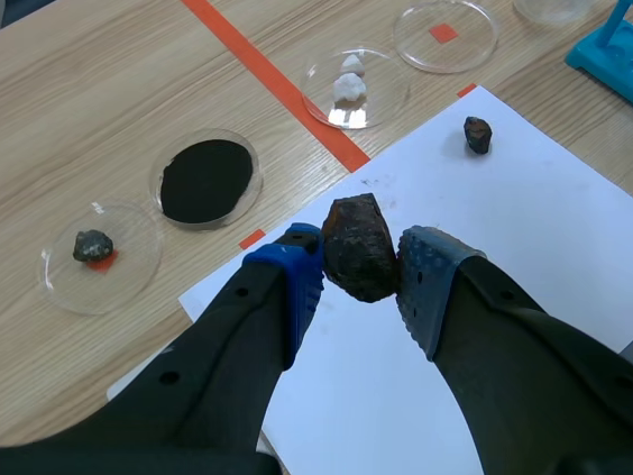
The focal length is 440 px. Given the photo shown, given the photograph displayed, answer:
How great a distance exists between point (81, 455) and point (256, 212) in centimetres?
29.3

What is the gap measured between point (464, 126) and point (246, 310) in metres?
0.291

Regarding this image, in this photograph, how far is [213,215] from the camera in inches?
13.41

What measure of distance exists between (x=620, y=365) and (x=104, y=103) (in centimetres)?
44.4

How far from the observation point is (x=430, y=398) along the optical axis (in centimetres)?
26.5

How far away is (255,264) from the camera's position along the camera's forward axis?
0.116 metres

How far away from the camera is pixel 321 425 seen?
26.6 cm

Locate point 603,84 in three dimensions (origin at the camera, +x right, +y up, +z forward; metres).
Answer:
(0.236, 0.126, 0.360)

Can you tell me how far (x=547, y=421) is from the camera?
79 millimetres

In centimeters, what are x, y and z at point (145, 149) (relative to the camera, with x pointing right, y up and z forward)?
(-14.7, 7.5, 38.2)

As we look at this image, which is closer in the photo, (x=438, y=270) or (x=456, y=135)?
(x=438, y=270)

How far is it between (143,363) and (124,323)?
0.035 metres

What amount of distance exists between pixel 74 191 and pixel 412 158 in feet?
0.915

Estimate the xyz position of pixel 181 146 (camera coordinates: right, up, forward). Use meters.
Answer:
(-0.115, 0.077, 0.378)

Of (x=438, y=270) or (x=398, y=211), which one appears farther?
(x=398, y=211)

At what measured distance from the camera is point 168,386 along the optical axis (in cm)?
7.5

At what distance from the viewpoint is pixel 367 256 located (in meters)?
0.133

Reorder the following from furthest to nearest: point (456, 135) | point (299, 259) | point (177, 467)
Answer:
1. point (456, 135)
2. point (299, 259)
3. point (177, 467)

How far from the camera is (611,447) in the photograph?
0.215 ft

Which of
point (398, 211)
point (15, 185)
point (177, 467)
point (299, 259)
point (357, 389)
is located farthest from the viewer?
point (15, 185)

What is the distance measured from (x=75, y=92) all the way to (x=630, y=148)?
1.578 ft

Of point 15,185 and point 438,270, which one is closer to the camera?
point 438,270

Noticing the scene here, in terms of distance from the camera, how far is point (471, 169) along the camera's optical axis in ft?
1.105
